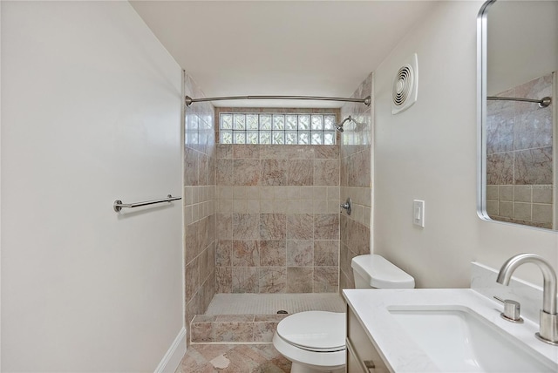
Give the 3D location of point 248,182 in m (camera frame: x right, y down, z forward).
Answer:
(-0.34, -0.04, 3.09)

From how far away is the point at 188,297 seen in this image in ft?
6.91

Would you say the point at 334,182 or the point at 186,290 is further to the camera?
the point at 334,182

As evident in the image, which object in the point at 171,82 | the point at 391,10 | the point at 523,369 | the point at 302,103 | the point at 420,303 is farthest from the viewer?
the point at 302,103

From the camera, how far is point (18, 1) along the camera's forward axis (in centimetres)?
77

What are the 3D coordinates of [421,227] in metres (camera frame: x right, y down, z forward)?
(0.71, 0.20, 1.37)

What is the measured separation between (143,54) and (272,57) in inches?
31.1

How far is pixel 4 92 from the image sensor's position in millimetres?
722

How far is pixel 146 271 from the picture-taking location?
1.48m

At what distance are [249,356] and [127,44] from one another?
7.07 ft

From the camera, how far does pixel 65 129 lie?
35.7 inches

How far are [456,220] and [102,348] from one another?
4.94ft

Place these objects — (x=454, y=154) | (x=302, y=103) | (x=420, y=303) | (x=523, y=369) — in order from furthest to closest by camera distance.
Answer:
(x=302, y=103), (x=454, y=154), (x=420, y=303), (x=523, y=369)

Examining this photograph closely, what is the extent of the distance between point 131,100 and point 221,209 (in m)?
1.91

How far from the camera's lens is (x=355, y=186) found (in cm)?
248

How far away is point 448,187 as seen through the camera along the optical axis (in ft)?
3.82

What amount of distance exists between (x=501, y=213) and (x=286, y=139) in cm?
242

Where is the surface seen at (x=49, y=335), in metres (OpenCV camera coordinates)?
(-0.71, 0.46, 0.85)

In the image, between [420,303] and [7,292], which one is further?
[420,303]

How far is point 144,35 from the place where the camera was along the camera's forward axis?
1438 millimetres

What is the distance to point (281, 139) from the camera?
124 inches

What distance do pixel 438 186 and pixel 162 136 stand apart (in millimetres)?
1522

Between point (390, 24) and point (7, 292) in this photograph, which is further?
point (390, 24)
